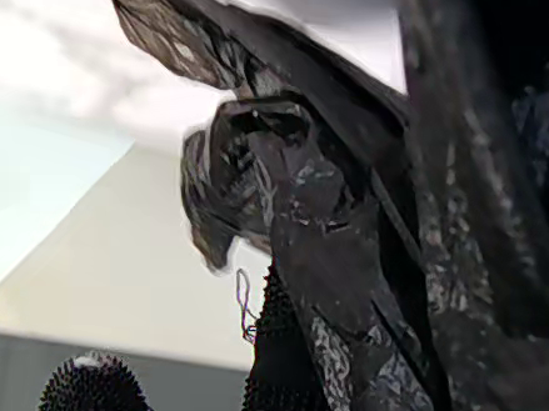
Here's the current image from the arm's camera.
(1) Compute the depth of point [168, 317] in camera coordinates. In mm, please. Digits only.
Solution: 495
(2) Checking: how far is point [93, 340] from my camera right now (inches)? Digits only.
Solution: 19.0
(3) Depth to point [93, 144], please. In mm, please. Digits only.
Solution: 505
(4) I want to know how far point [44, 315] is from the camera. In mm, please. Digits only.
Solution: 480
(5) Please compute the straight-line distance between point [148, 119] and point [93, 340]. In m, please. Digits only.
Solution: 0.189
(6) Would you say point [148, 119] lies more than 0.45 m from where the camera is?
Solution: No
